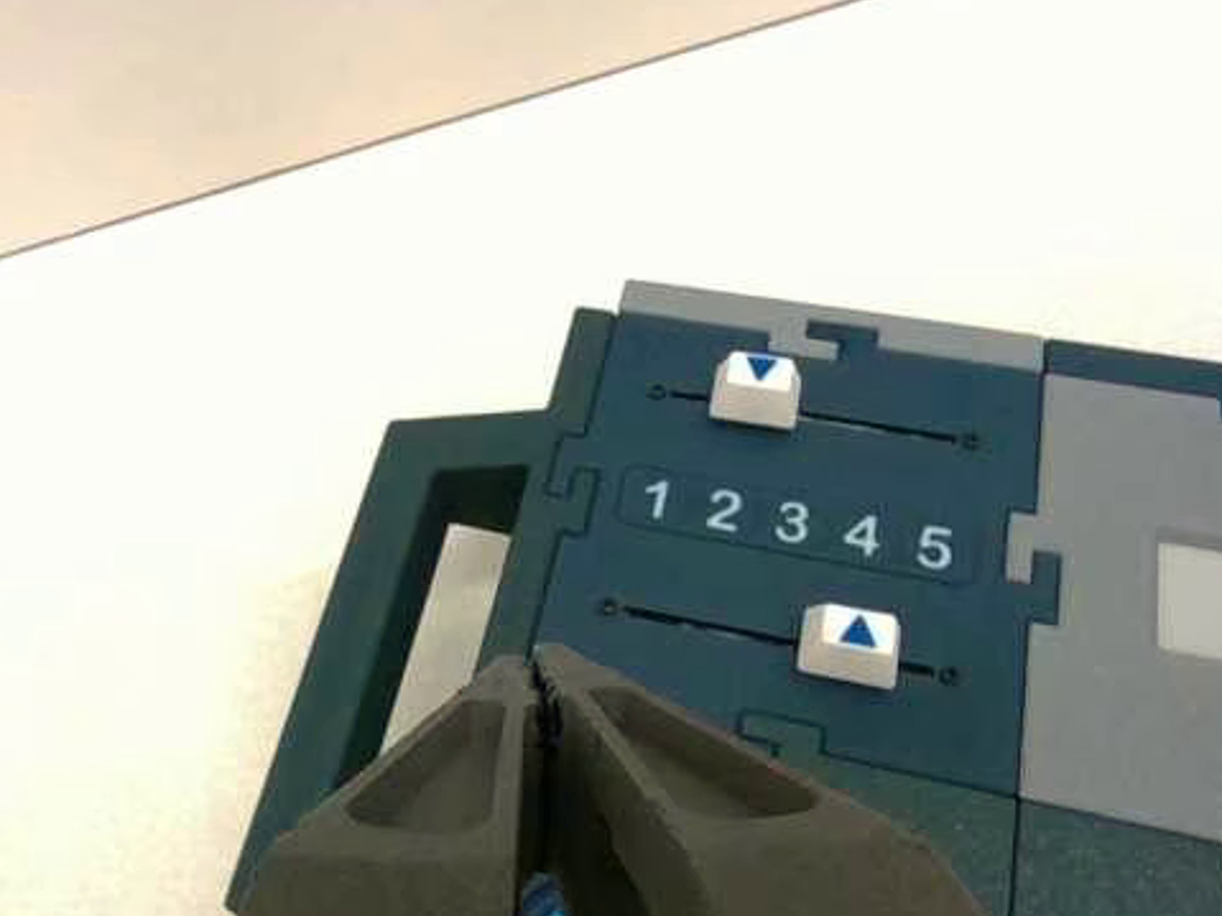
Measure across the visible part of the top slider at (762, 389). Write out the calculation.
Actual span ≈ 1.9 cm
Edge pixels: (715, 382), (800, 396)
Span in the image = √((800 − 715)² + (396 − 382)²) = 86 px
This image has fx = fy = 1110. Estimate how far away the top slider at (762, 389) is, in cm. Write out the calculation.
Distance = focal length × actual span ÷ span in the image = 1110 × 1.9 ÷ 86 = 24.5 cm
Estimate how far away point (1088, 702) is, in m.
0.22
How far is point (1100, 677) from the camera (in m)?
0.22
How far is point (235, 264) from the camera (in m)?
0.42
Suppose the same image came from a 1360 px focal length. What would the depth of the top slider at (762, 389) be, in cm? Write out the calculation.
Distance = focal length × actual span ÷ span in the image = 1360 × 1.9 ÷ 86 = 30.0 cm
